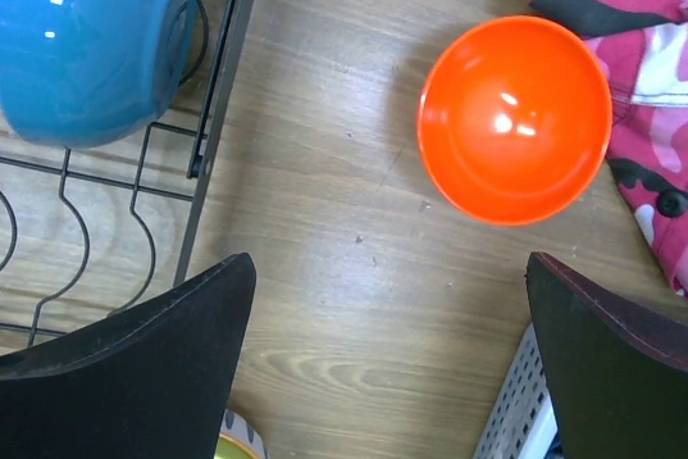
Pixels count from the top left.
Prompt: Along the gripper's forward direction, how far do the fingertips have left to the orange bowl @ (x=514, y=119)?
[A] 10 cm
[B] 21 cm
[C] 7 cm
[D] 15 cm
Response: [D] 15 cm

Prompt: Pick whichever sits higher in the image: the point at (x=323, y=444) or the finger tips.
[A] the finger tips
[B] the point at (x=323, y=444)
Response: [A] the finger tips

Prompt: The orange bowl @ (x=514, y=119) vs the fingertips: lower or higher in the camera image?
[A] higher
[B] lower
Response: [A] higher

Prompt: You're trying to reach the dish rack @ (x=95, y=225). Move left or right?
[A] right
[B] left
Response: [B] left

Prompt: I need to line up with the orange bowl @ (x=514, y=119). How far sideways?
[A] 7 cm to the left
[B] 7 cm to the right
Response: [B] 7 cm to the right

